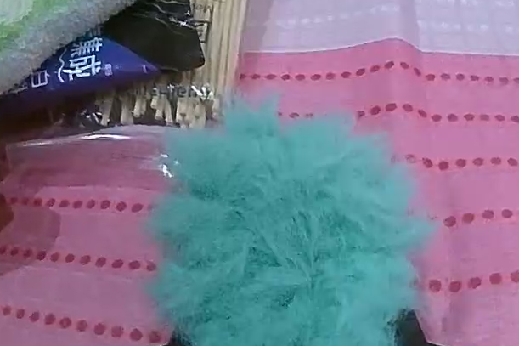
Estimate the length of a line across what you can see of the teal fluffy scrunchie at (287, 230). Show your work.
Physical size ≈ 4.5 cm
Opposite edges: (165, 316), (395, 340)
Size in the image = √((395 - 165)² + (340 - 316)²) = 231 px
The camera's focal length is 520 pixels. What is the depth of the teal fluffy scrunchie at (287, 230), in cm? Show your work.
Distance from the camera = focal length · physical size / size in the image = 520 · 4.5 / 231 = 10.1 cm
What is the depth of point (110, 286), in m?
0.14
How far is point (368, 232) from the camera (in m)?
0.11
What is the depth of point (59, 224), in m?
0.15
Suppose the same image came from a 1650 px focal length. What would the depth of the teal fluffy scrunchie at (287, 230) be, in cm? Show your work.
Distance from the camera = focal length · physical size / size in the image = 1650 · 4.5 / 231 = 32.1 cm
